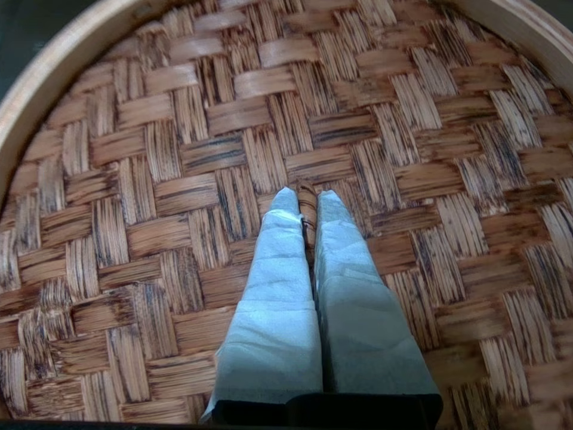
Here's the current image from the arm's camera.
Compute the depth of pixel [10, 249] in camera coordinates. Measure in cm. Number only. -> 14.8
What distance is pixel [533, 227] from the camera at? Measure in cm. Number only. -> 14.4
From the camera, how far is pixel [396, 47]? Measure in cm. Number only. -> 16.3
